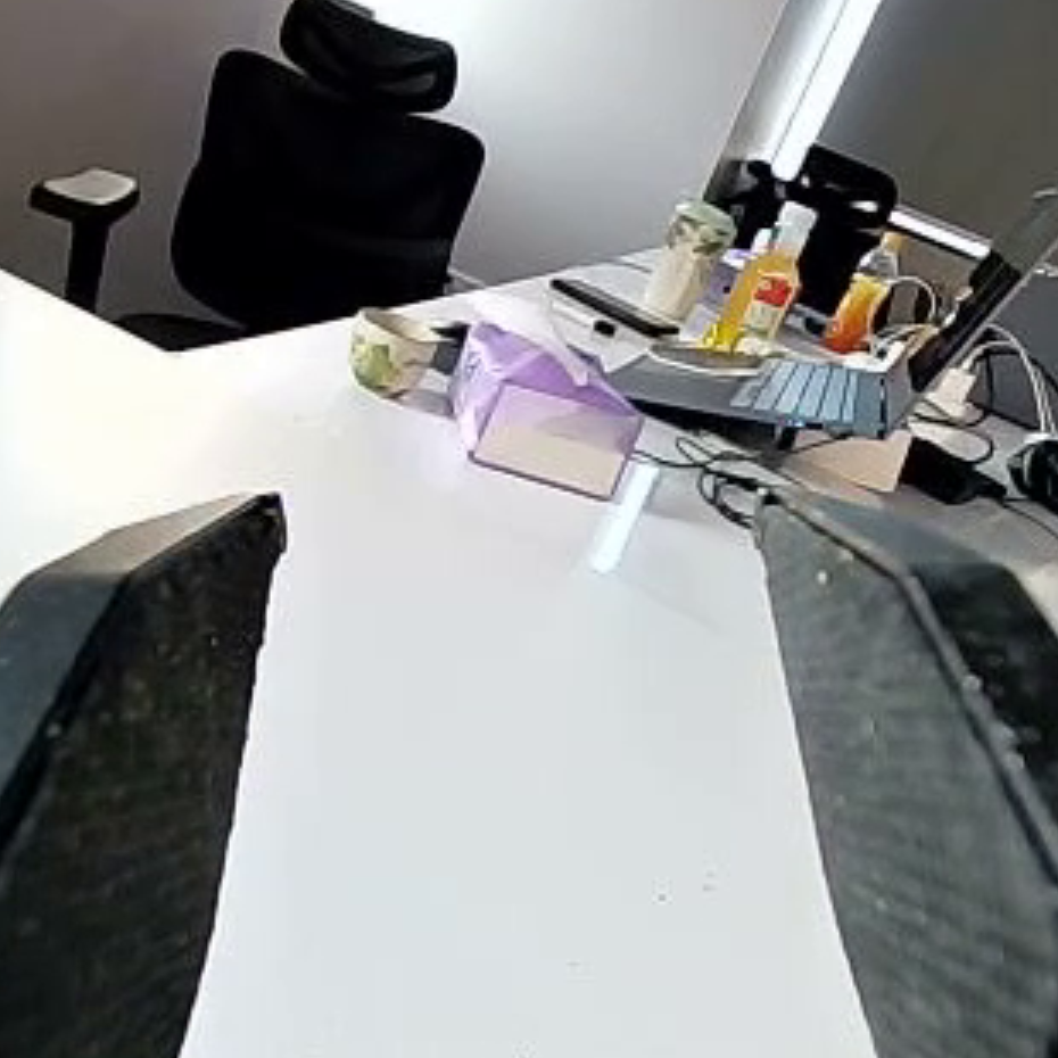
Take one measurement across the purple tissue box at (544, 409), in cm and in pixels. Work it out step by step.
Physical span ≈ 7.3 cm
Opposite edges: (521, 472), (564, 357)
Span in pixels = √((564 − 521)² + (472 − 357)²) = 123 px
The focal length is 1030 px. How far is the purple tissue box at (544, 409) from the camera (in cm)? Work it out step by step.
Depth = focal length × physical span ÷ span in pixels = 1030 × 7.3 ÷ 123 = 61.1 cm
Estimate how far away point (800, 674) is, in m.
0.09
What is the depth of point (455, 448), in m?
0.61
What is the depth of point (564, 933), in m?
0.29
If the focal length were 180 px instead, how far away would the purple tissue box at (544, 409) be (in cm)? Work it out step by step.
Depth = focal length × physical span ÷ span in pixels = 180 × 7.3 ÷ 123 = 10.7 cm
